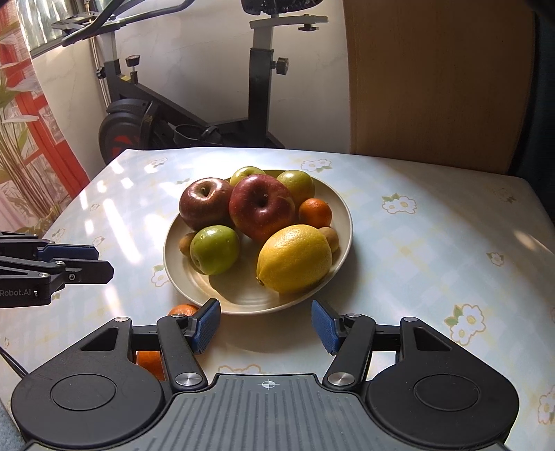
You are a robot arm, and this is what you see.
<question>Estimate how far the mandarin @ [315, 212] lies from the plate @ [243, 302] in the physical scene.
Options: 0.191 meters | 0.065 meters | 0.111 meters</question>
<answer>0.111 meters</answer>
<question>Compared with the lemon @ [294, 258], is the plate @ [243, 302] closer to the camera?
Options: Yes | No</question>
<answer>No</answer>
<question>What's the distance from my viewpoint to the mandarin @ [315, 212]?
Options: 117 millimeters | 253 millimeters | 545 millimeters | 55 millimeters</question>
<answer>253 millimeters</answer>
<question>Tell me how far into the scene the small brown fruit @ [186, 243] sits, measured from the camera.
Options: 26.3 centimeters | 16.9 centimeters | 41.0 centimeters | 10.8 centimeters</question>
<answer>26.3 centimeters</answer>
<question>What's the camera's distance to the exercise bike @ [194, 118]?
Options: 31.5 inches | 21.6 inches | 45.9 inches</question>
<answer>31.5 inches</answer>
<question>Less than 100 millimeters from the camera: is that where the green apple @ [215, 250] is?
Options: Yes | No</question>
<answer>No</answer>
